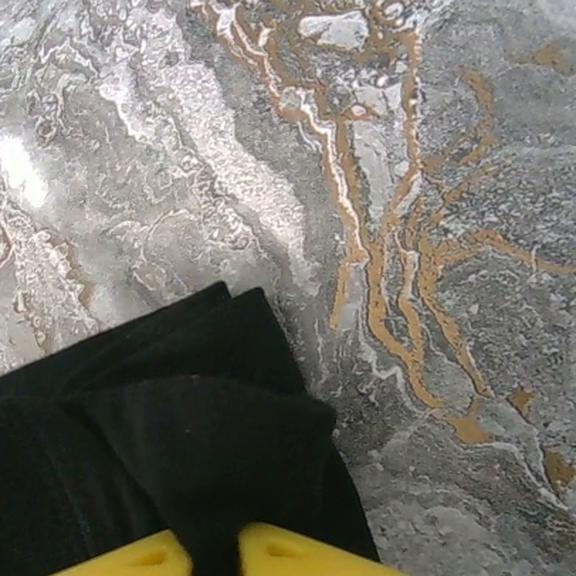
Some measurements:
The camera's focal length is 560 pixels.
Would nudging the camera leftward bring the black cloth at pixel (178, 422) closer to the middle of the view? Answer: yes
Measured horizontally, which side edge of the photo is a longer distance from the black cloth at pixel (178, 422): right or left? Answer: right
